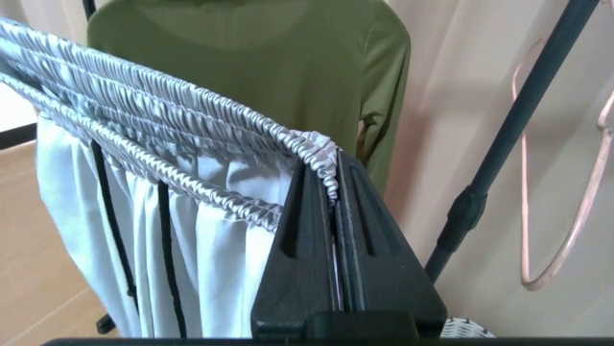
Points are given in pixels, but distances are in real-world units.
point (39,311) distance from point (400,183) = 1091mm
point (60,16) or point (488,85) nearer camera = Point (488,85)
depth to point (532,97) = 283mm
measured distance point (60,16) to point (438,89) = 1084mm
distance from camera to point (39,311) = 911mm
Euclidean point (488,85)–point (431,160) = 187mm
